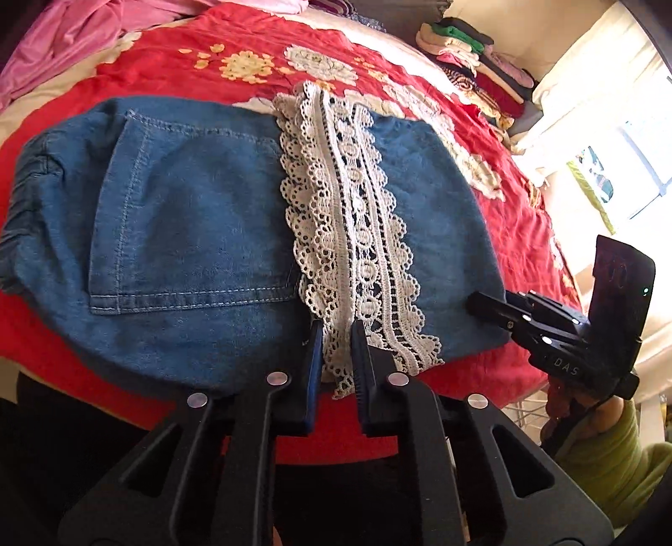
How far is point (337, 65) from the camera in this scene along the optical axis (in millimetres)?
290

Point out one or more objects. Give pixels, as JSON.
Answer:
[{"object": "window", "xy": [643, 148]}]

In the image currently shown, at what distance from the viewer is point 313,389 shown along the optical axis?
7.5cm

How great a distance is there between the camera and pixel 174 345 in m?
0.08

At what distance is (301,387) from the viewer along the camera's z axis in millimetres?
75

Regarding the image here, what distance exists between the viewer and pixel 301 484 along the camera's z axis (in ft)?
0.37

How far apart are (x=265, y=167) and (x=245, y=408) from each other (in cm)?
11.9

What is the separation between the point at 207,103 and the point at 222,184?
75 mm

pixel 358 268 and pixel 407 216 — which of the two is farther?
pixel 407 216

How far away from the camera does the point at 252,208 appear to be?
0.12 m

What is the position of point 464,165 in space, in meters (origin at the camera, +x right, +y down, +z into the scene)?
(0.189, -0.151, 0.325)

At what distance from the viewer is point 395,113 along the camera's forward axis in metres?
0.29

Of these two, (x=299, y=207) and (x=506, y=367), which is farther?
(x=506, y=367)

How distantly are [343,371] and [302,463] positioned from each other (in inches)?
2.78

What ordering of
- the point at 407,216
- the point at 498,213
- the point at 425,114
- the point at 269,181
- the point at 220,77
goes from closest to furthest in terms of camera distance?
the point at 269,181
the point at 407,216
the point at 220,77
the point at 498,213
the point at 425,114

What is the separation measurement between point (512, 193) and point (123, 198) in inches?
18.25

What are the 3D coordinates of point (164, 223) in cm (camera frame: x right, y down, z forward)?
(-7.3, -1.9, 9.2)

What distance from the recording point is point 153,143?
9.3 centimetres
